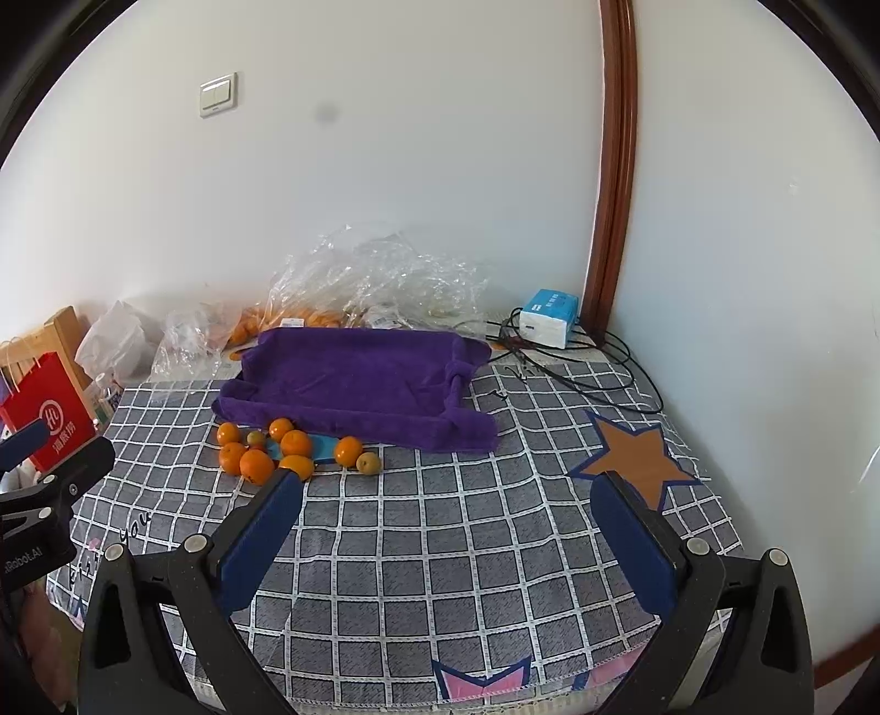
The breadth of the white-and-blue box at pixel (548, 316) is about 93 millimetres.
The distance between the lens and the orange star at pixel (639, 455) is 377 millimetres.
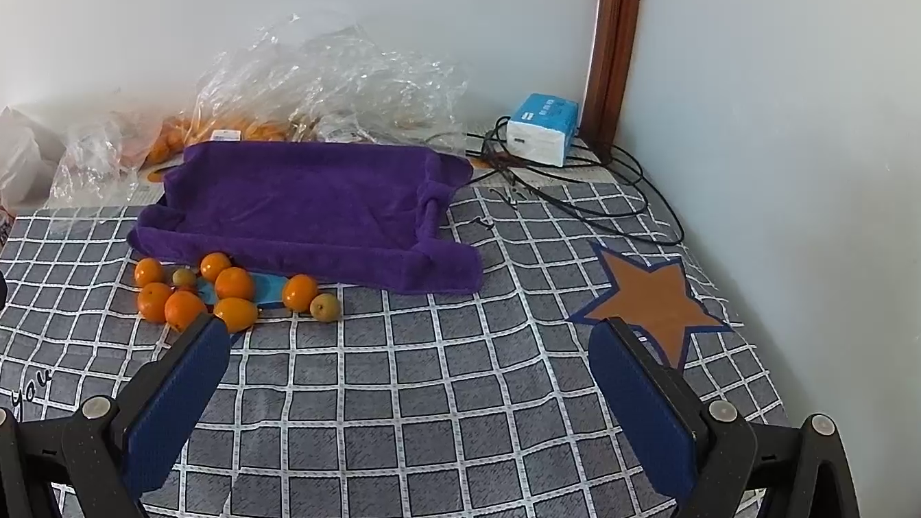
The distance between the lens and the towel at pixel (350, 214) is 487 millimetres.
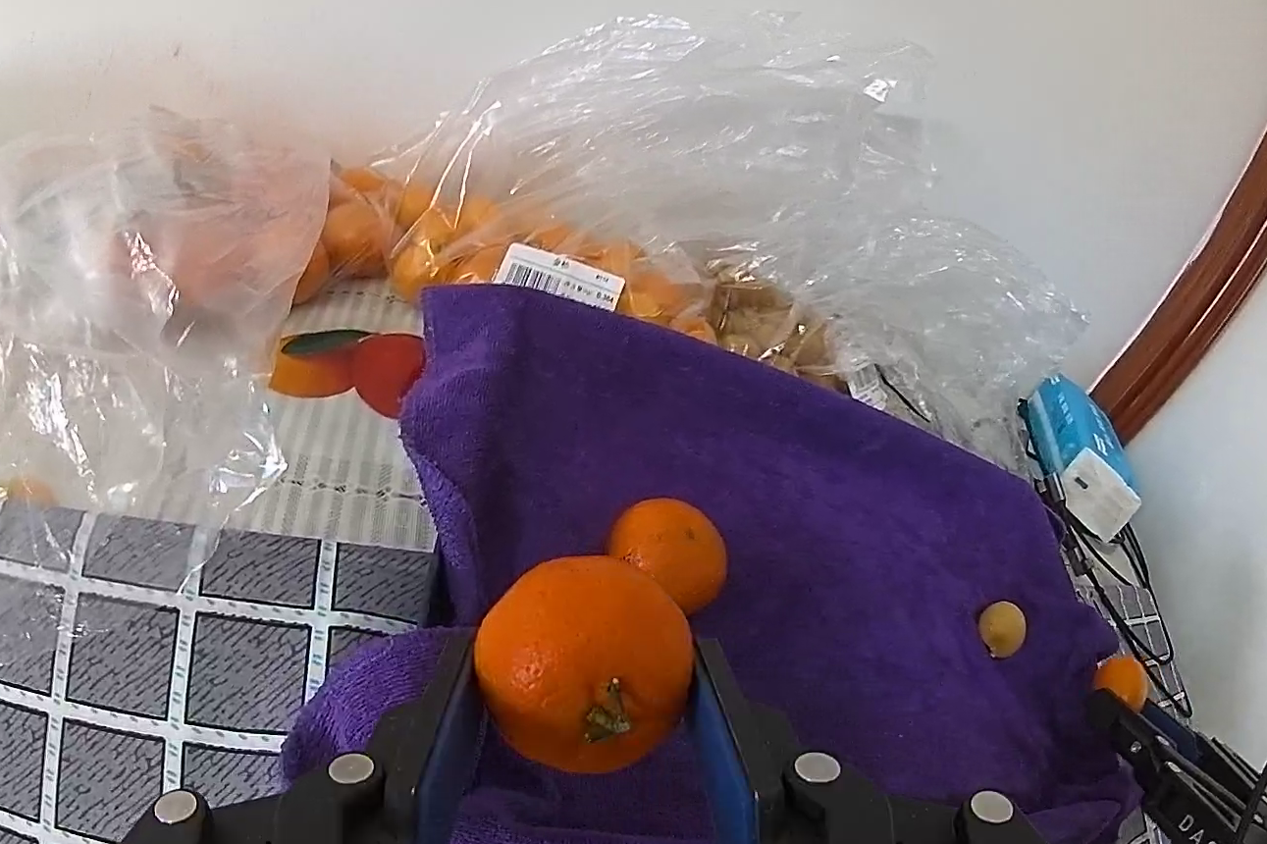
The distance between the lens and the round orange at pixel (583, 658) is 95 millimetres.
